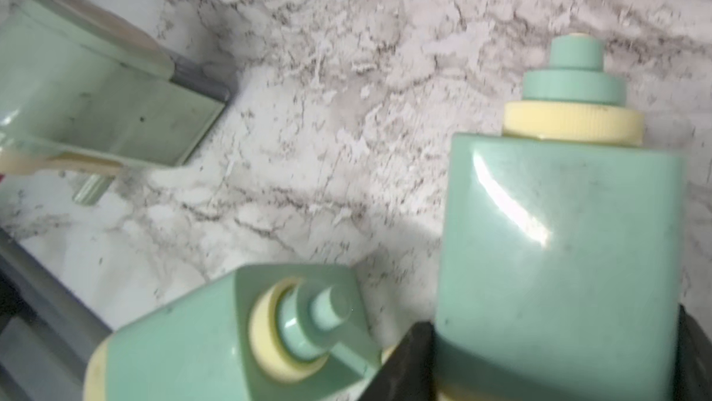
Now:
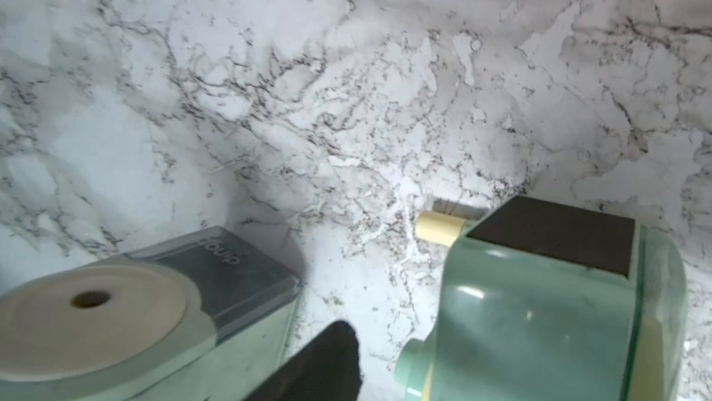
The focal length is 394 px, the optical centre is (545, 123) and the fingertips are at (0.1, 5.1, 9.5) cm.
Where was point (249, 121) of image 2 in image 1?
[237, 5]
